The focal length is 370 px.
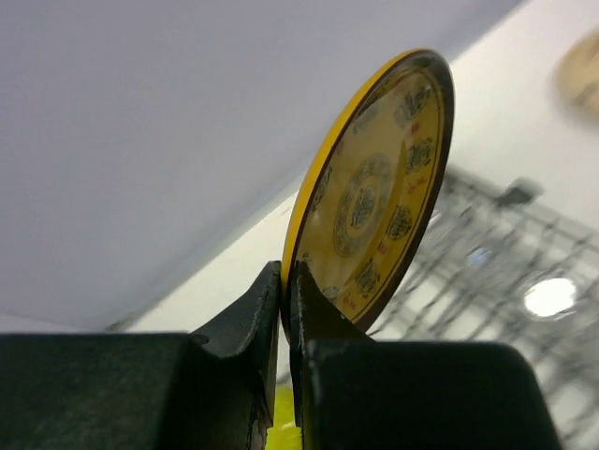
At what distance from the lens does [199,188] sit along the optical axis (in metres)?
0.558

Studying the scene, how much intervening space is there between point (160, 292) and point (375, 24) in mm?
546

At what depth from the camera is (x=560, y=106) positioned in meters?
0.501

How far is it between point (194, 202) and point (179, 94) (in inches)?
7.21

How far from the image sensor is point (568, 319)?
39.2 cm

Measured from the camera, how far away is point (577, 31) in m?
0.542

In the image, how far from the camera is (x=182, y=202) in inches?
22.04

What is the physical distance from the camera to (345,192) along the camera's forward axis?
0.174m

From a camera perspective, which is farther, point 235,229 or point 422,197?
point 235,229

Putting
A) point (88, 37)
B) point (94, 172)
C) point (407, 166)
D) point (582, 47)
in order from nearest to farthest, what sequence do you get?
point (407, 166), point (88, 37), point (94, 172), point (582, 47)

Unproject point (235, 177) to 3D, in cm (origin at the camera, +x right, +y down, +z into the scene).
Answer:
(-11.1, -7.9, 57.7)

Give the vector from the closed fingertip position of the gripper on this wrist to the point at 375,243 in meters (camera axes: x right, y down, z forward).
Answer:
(0.050, -0.015, 0.070)

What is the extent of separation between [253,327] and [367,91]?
9.6 cm

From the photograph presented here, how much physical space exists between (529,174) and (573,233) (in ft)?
0.309

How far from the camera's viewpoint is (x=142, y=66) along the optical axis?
1.303 ft

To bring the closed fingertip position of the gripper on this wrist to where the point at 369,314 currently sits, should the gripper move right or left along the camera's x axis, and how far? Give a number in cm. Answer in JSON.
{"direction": "right", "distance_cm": 4.7}

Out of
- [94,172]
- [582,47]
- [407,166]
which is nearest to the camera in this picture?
[407,166]

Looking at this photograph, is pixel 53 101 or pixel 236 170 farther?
pixel 236 170

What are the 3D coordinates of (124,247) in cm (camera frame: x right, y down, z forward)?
(-28.3, 3.0, 56.6)

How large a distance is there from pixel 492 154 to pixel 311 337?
1.710 feet

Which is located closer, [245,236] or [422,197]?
[422,197]

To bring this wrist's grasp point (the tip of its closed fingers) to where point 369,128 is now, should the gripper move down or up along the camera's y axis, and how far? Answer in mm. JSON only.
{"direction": "up", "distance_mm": 69}

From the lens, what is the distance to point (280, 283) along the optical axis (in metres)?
0.130

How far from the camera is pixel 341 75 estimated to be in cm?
53.9

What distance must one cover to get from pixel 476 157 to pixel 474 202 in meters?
0.073

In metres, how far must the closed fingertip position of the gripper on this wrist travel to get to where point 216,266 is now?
0.485

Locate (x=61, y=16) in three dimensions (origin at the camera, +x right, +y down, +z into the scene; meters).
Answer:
(-0.226, -0.195, 0.334)
